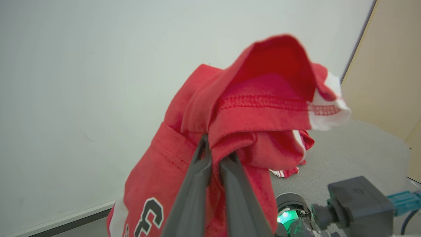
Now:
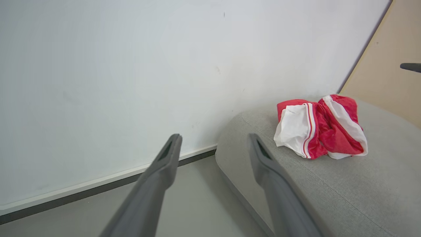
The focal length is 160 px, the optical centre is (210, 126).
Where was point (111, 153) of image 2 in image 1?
[120, 184]
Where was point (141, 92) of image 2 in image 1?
[145, 134]
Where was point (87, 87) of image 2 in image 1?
[104, 134]
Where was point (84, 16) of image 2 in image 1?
[103, 86]
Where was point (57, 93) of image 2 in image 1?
[81, 141]
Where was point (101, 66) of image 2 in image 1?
[115, 119]
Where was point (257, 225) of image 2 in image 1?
out of view
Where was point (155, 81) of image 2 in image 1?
[156, 124]
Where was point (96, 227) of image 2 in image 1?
out of view
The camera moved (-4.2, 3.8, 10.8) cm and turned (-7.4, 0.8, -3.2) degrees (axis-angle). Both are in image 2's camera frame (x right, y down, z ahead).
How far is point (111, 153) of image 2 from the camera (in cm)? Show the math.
In image 1: (120, 184)
Lens distortion: small
With the camera's turn undone = (120, 184) rotated by (7.4, -0.8, 3.2) degrees = (118, 157)
Parallax in x = 118 - 111 = 7 px, too small to triangulate
Estimated depth: about 50.0 cm
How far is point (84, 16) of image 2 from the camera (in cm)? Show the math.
In image 1: (103, 86)
Lens distortion: too large to triangulate
Estimated depth: about 30.1 cm
